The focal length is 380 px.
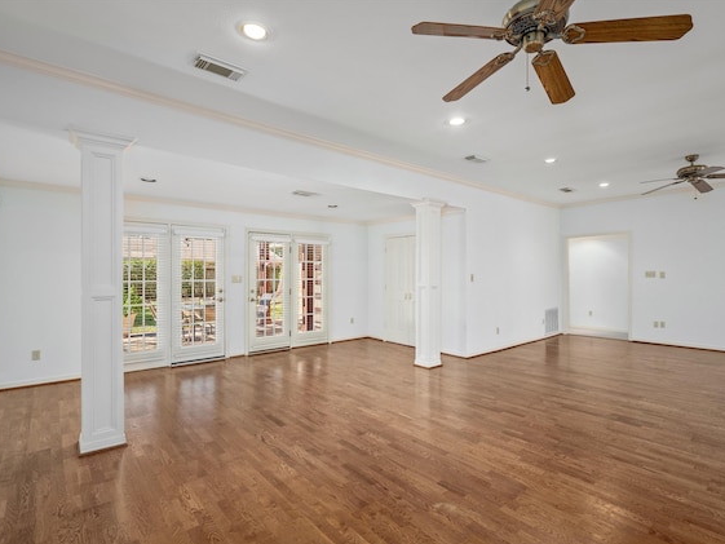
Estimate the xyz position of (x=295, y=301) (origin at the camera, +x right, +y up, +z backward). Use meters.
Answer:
(-1.25, -0.56, -7.22)

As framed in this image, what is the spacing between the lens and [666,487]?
2.37 metres

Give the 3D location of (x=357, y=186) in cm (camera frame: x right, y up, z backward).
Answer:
(-5, 97, -435)

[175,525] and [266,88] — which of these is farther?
[266,88]

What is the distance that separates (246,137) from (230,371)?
136 inches

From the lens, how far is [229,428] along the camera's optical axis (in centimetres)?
349

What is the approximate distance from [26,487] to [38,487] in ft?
0.25

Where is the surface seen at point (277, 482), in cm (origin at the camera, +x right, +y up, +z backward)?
(-57, -141, -258)

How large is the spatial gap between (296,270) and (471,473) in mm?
5224

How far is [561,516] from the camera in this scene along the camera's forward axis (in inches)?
84.1

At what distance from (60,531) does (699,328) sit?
336 inches

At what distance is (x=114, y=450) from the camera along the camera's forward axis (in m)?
3.08

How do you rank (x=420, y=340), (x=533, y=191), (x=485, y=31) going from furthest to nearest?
(x=533, y=191)
(x=420, y=340)
(x=485, y=31)

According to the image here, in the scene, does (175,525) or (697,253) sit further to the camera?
(697,253)

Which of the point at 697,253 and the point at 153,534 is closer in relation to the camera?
the point at 153,534

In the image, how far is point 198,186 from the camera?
5043 mm

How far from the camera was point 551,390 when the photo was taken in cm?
432

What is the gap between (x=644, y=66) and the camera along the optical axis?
2.64 meters

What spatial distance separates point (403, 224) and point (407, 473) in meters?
5.39

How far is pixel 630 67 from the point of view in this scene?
105 inches

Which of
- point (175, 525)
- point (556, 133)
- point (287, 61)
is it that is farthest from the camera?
point (556, 133)

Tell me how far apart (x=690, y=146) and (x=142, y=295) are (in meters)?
7.45

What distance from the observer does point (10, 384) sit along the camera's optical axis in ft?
15.6
